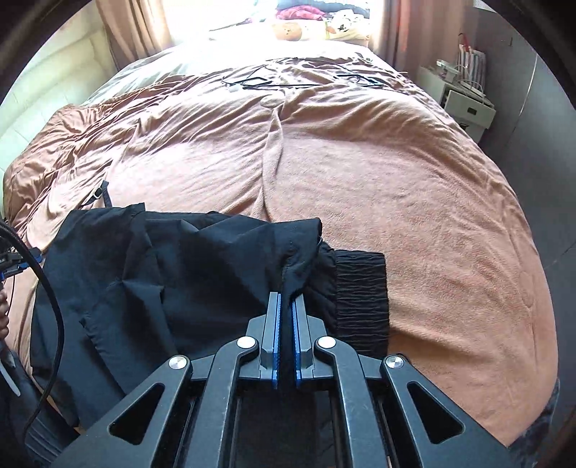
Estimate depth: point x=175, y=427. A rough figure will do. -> 4 centimetres
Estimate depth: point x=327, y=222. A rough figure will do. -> 24 centimetres
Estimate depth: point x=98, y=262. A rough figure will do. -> 18 centimetres
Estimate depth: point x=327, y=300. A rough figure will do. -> 14 centimetres
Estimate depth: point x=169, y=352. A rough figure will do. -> 14 centimetres
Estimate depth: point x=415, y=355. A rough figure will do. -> 16 centimetres
